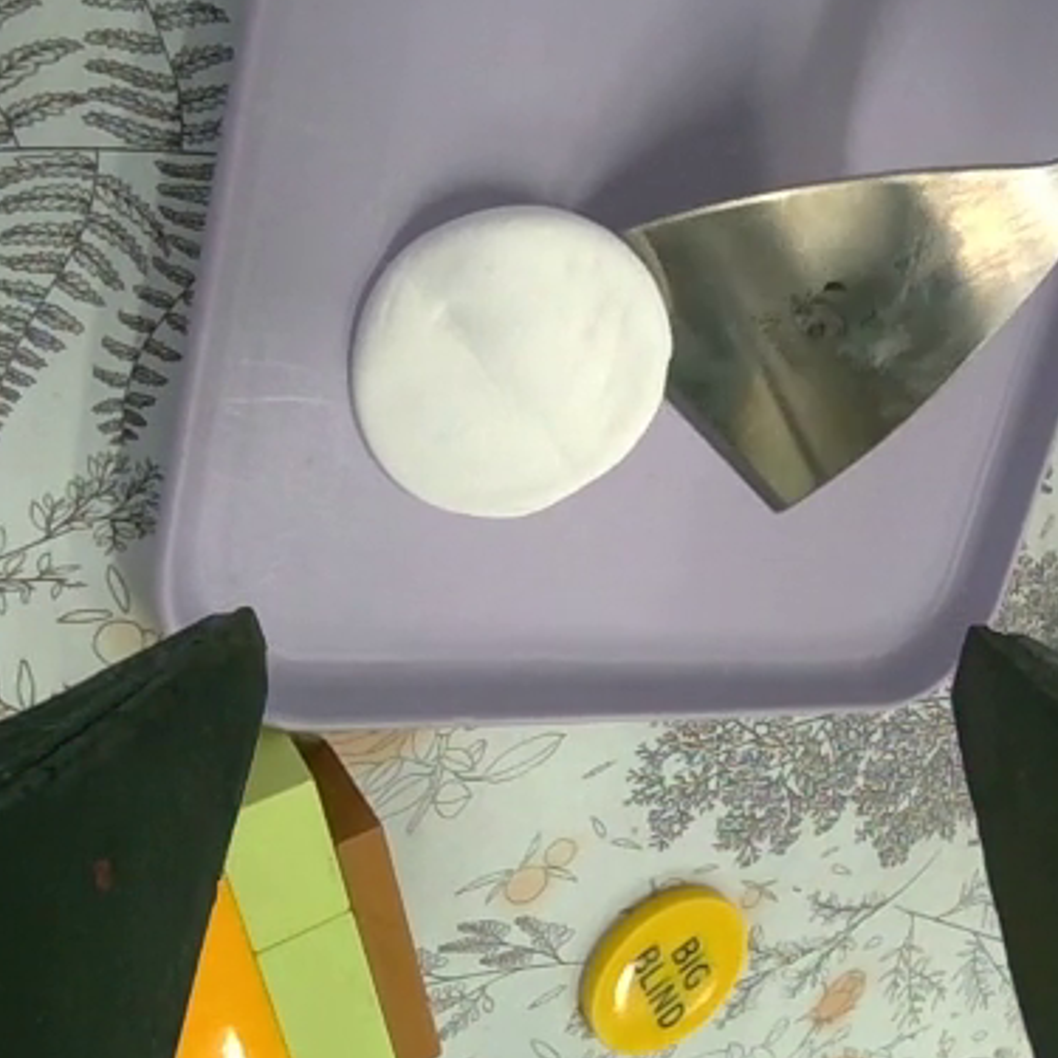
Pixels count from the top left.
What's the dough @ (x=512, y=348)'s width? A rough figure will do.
Approx. 0.06 m
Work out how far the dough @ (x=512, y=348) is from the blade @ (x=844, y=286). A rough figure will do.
Approx. 0.07 m
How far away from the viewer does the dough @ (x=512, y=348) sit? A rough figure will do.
Approx. 0.23 m
